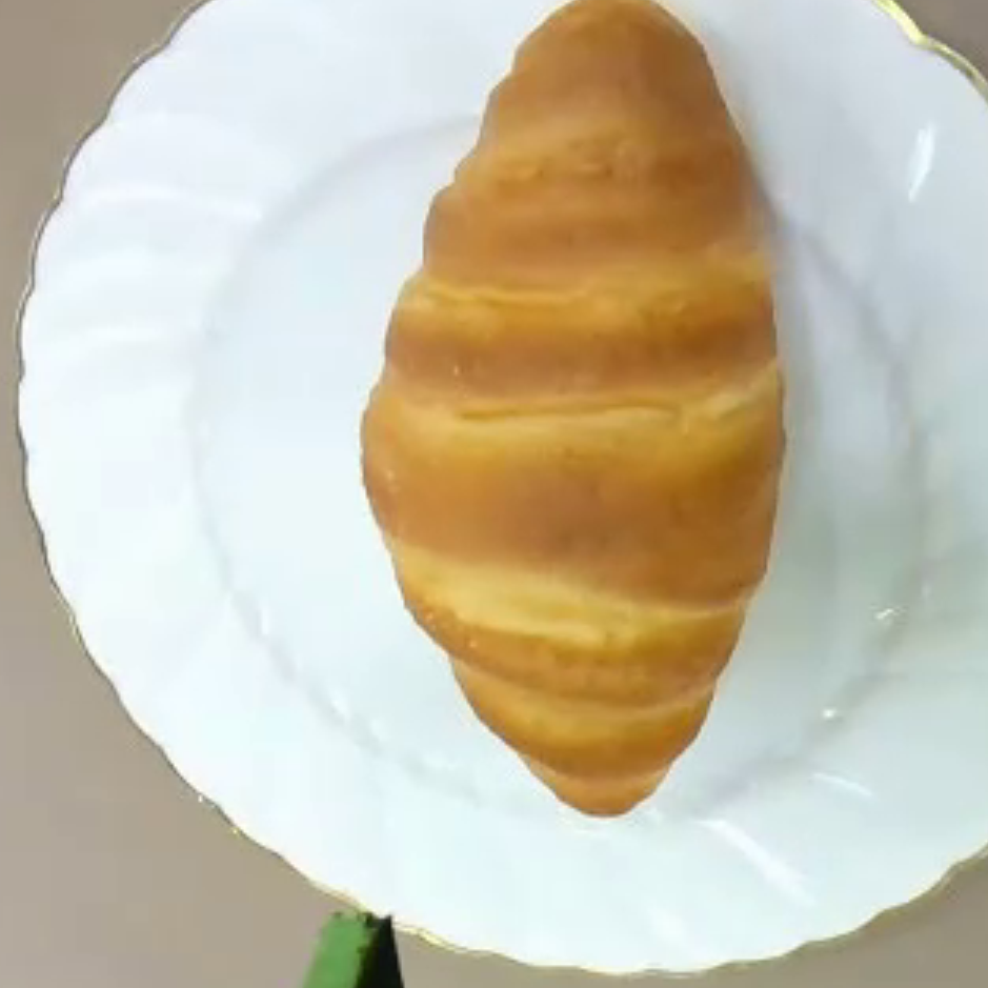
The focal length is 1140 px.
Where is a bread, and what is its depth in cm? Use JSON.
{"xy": [579, 396], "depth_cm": 15.7}
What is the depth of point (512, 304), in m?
0.156
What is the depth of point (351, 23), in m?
0.166
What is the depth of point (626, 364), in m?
0.156
